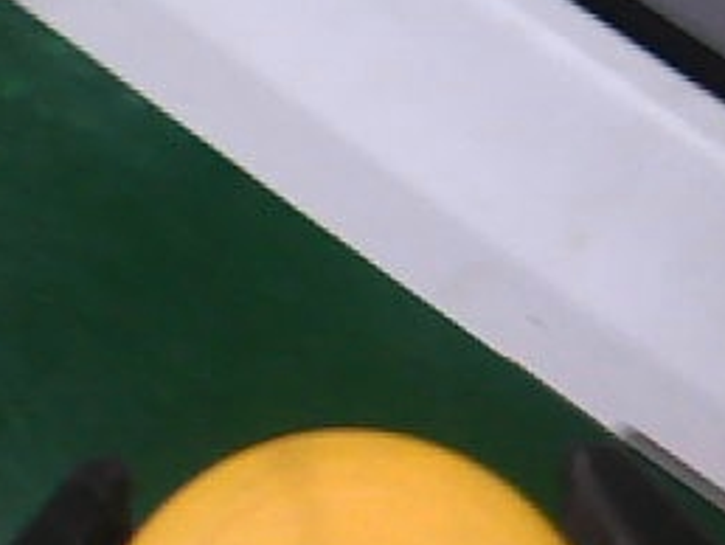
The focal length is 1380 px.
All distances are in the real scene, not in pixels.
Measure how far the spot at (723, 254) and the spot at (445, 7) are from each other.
4.9in
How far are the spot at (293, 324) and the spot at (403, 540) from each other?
8.9in
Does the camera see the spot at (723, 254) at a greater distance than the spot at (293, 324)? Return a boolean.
true
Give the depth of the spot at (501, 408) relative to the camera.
12.5in
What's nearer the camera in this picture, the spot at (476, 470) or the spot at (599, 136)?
the spot at (476, 470)
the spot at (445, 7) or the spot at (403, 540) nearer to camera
the spot at (403, 540)
